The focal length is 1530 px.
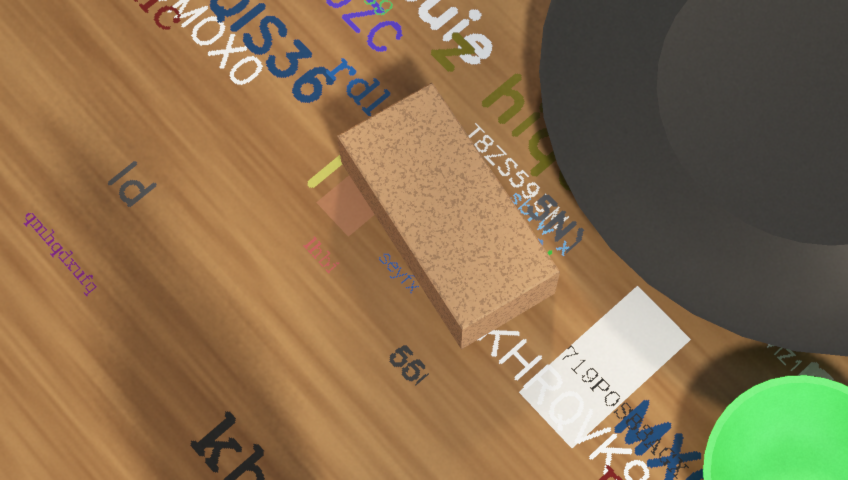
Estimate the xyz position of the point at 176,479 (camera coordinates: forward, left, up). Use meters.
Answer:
(0.645, 0.104, -0.101)

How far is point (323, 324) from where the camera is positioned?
26.26 inches

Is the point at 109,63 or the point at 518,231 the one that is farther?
the point at 109,63

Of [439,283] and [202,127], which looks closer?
[439,283]

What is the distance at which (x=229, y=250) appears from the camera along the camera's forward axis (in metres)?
0.68

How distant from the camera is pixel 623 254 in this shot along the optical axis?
65.5 cm

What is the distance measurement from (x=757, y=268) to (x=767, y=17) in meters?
0.12

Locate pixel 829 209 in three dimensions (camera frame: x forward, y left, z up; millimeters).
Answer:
(678, -180, 14)

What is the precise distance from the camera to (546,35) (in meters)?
0.69

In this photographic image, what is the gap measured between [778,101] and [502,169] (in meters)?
0.13

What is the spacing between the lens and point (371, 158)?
2.156 ft

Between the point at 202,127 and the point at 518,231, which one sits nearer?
the point at 518,231

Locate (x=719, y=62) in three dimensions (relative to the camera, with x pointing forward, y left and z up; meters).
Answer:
(0.702, -0.136, 0.081)

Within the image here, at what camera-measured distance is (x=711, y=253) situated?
66.4 cm

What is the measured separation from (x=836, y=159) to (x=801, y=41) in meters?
0.06

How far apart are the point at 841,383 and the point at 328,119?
0.837 feet

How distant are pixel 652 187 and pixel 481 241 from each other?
8.6 centimetres

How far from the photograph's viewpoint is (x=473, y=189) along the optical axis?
65.2cm

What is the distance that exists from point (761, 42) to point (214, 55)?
0.25 m

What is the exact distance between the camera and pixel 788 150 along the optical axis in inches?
27.06

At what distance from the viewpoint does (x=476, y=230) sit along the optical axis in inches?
25.43
